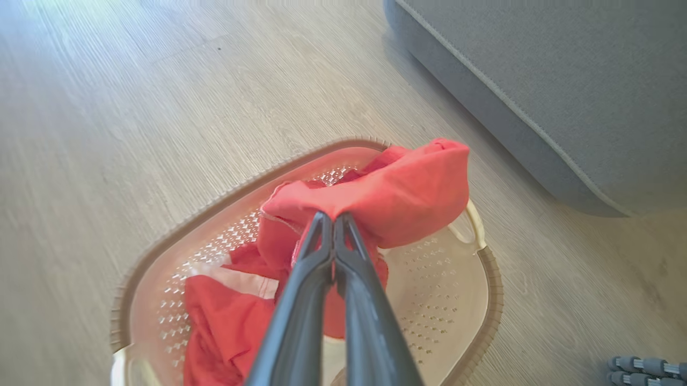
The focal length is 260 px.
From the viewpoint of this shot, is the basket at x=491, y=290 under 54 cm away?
Yes

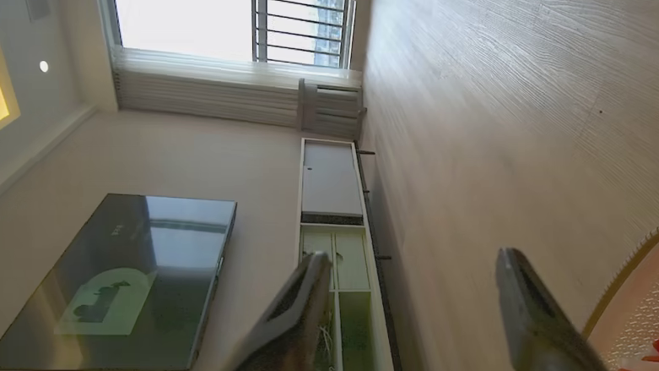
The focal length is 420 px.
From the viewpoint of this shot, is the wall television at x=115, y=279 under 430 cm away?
Yes

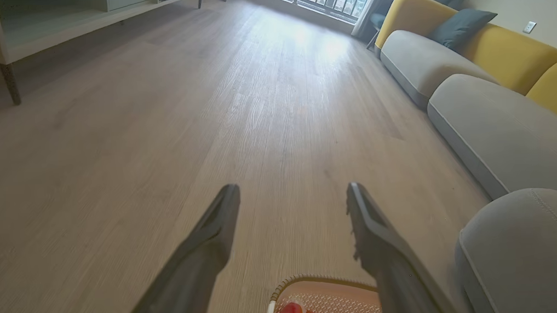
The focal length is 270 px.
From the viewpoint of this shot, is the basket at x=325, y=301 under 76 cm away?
Yes

